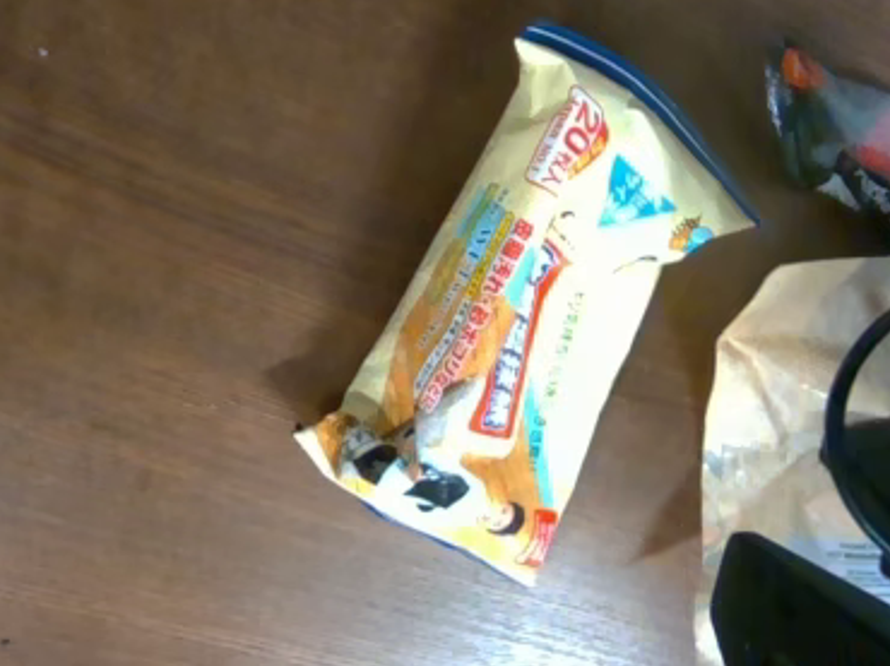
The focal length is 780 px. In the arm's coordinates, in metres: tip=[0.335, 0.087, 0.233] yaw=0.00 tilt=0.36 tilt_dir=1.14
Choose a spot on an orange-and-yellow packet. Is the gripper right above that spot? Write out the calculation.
Orange-and-yellow packet: at (595, 195)
Going straight down, the gripper lands at: (249, 309)
Error right in the image ≈ 0.133 m
Error up in the image ≈ 0.049 m
Image right, in the arm's axes = (cos(yaw), sin(yaw)) = (cos(0.00), sin(0.00)) = (1.000, 0.000)
Image up, in the arm's axes = (-sin(yaw), cos(yaw)) = (0.000, 1.000)
Move = error right · image right + error up · image up = 0.133 · (1.000, 0.000) + 0.049 · (0.000, 1.000) = (0.133, 0.049) m
Target = tip + move = (0.335, 0.087) + (0.133, 0.049) = (0.468, 0.136) m
Length of the move = √(0.133² + 0.049²) = 0.142 m
Lined up (within 0.02 m)? 0.142 ≥ 0.02, so no
